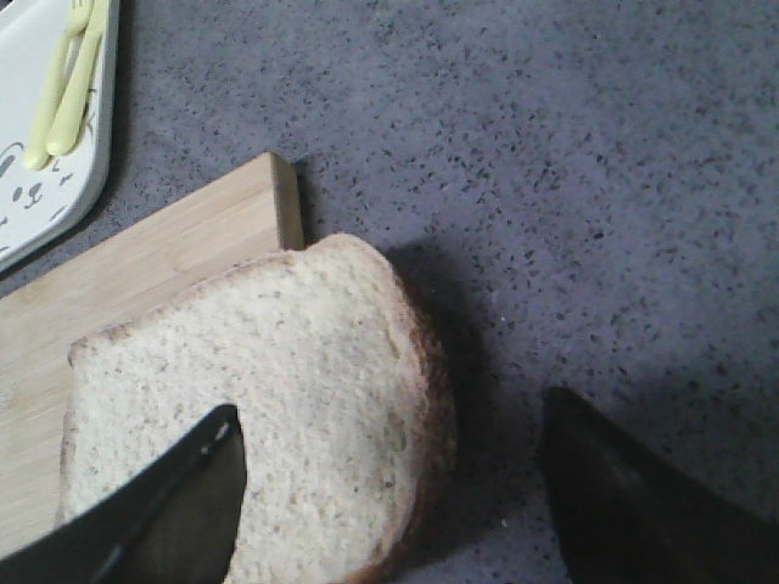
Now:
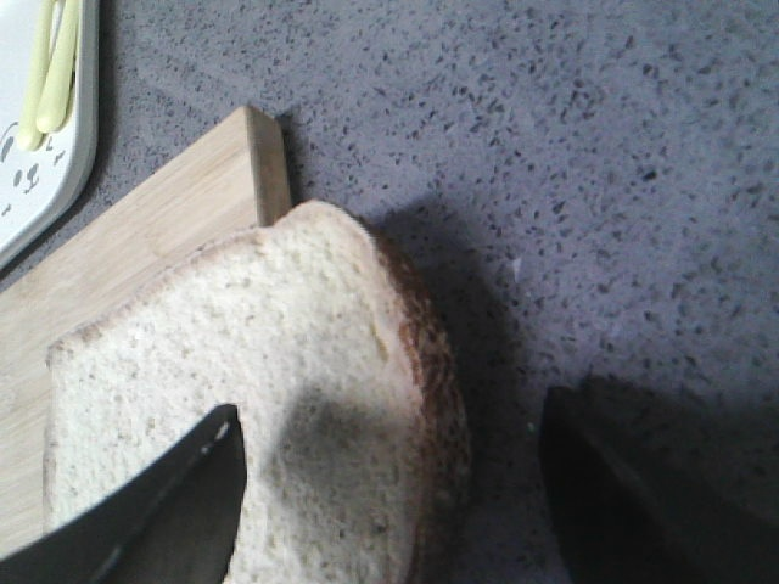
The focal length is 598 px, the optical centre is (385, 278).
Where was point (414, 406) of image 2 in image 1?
[420, 391]
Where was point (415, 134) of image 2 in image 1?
[415, 189]
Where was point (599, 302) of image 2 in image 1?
[557, 326]
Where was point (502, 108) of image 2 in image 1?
[488, 176]
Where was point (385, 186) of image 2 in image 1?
[387, 228]
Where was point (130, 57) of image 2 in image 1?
[147, 97]
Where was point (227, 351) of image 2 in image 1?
[257, 348]
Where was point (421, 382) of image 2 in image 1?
[427, 373]
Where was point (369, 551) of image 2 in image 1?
[378, 501]
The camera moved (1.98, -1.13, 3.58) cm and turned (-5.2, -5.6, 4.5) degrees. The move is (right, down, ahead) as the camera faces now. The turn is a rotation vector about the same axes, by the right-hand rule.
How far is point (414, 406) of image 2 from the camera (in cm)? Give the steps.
Match in image 1: (420, 391)
Lens distortion: small
Corrected for the turn = (420, 391) rotated by (5.2, 5.6, -4.5) degrees = (485, 331)
Parallax in y = 331 - 406 = -75 px
Pixels from centre = 331 - 278 = 53 px
Depth = (focal length × move down - pixels from centre × move ahead) / parallax = (598 × (-1.13) - 53 × 3.58) / (-75) = (-675.74 - 189.74) / (-75) = -865.48 / (-75) = 11.5 cm
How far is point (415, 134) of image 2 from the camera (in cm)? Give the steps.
Match in image 1: (415, 189)
Lens distortion: small
Corrected for the turn = (415, 189) rotated by (5.2, 5.6, -4.5) degrees = (466, 127)
Parallax in x = 466 - 415 = 51 px
Pixels from centre = 466 - 385 = 81 px
Depth = (focal length × move right - pixels from centre × move ahead) / parallax = (598 × 1.98 - 81 × 3.58) / 51 = (1184.04 - 289.98) / 51 = 894.06 / 51 = 17.5 cm
